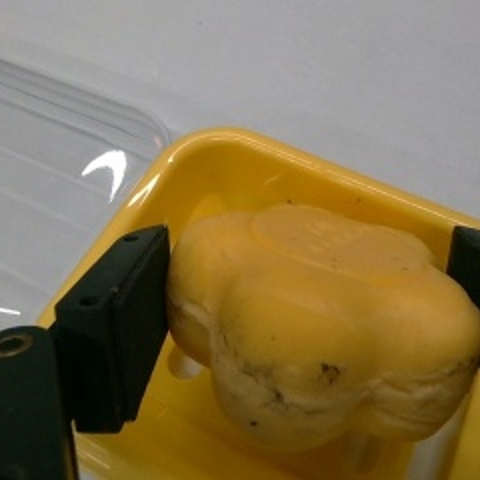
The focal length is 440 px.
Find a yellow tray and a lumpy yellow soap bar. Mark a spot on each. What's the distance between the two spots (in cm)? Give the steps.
Yellow tray: pixel (227, 171), depth: about 13.0 cm
Lumpy yellow soap bar: pixel (333, 329), depth: about 6.7 cm
Gap across the image: about 4.1 cm
Depth gap = 13.0 - 6.7 = 6.3 cm
Total distance = sqrt(gap across the image^2 + depth gap^2) = sqrt(4.1^2 + 6.3^2) = 7.5 cm
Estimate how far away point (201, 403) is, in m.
0.121
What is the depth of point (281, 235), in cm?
8.5
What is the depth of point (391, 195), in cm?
11.4
